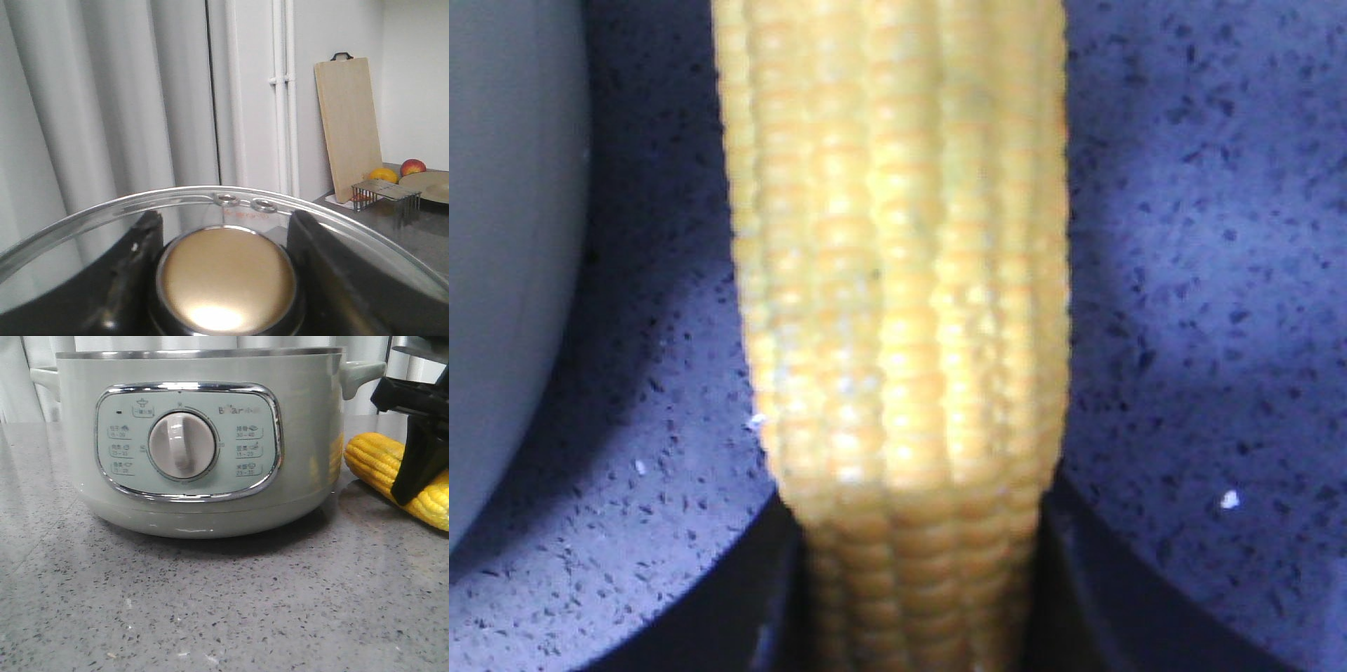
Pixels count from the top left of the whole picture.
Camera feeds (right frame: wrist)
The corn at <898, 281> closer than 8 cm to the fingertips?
Yes
